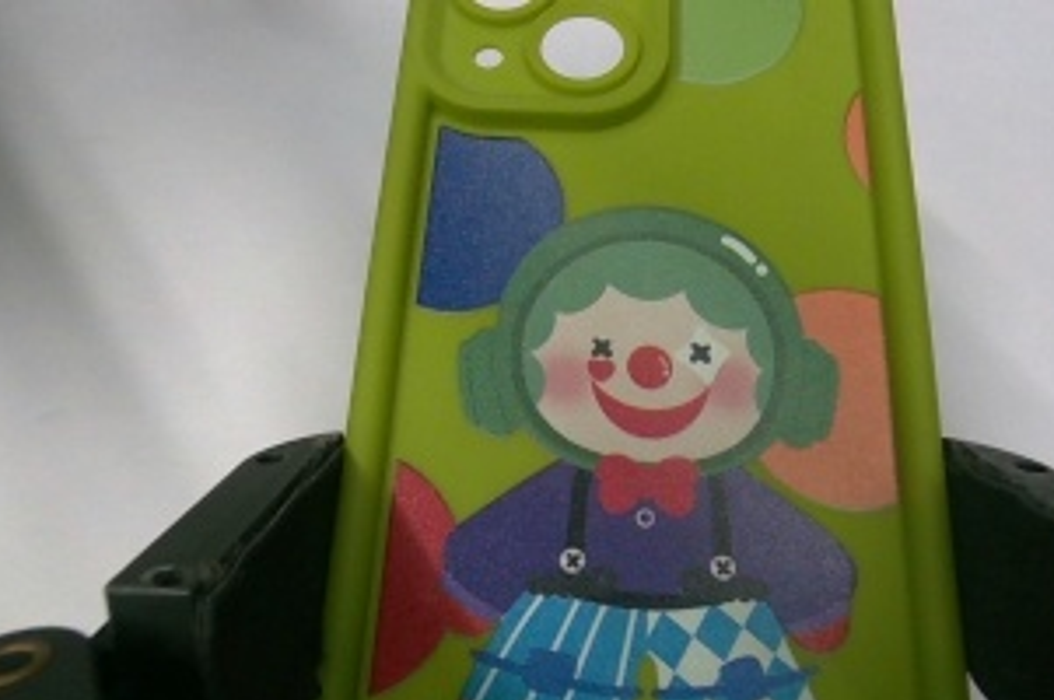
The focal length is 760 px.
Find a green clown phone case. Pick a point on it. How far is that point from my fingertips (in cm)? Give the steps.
Where the fingertips would meet: pixel (620, 464), depth: about 11.2 cm
Green clown phone case: pixel (646, 652), depth: about 7.7 cm
Forward = object depth - fingertip depth = 7.7 - 11.2 = -3.5 cm
Right of the fingertips: about 0.0 cm
Down from the fingertips: about 1.7 cm
Distance = sqrt(forward^2 + right^2 + down^2) = sqrt((-3.5)^2 + 0.0^2 + 1.7^2) = 3.9 cm
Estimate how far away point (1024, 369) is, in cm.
16.0
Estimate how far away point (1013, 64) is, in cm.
18.9
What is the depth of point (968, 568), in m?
0.08
